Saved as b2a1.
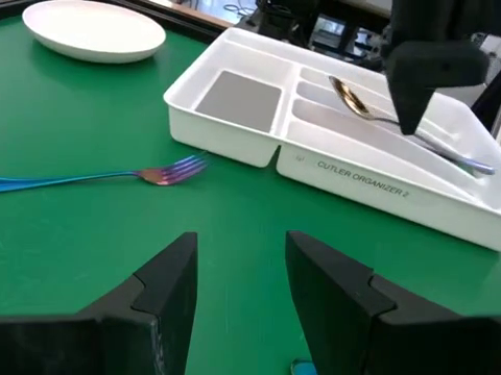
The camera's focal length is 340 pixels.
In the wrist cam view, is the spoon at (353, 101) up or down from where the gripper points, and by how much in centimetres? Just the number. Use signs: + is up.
+1.5
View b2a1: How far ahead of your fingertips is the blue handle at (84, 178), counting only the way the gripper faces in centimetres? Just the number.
18.5
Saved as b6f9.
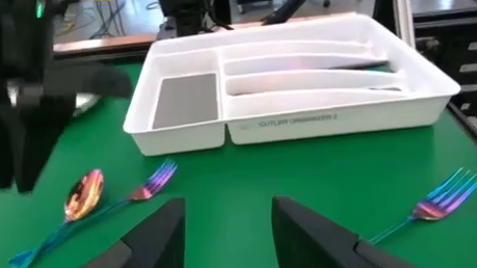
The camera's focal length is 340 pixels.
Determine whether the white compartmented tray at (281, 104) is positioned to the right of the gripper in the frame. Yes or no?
Yes
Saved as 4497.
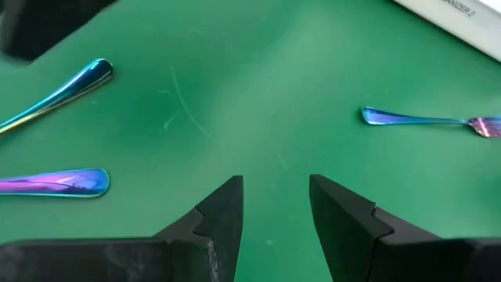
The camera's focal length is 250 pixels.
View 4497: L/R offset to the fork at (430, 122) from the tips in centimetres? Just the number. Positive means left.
-17.6
